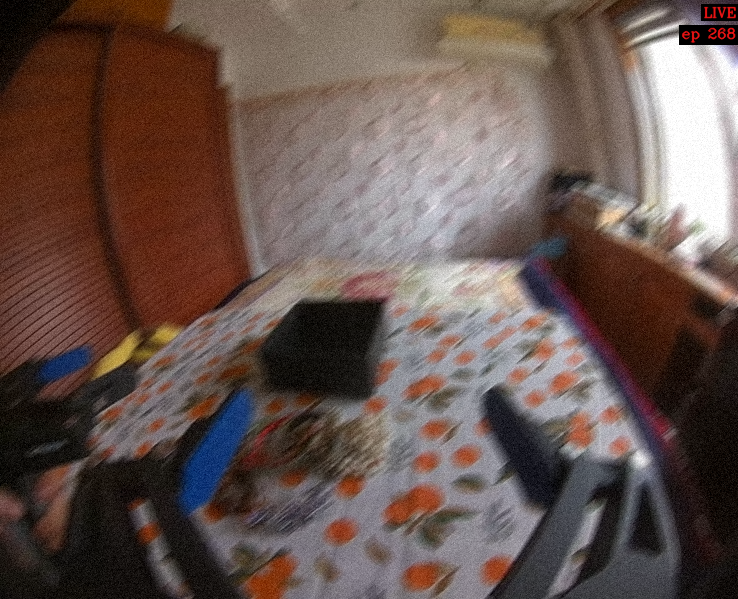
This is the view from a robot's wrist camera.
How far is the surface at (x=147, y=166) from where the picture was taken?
2.4 feet
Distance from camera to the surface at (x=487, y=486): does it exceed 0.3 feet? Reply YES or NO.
YES
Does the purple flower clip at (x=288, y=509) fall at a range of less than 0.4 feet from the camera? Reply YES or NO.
NO
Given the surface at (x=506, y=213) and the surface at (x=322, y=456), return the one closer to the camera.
the surface at (x=322, y=456)
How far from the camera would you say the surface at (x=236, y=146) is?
6.4 feet
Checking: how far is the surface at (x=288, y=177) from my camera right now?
6.7 feet
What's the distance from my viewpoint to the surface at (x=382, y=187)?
6.6 feet
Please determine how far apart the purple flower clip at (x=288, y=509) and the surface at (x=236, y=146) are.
8.5 feet
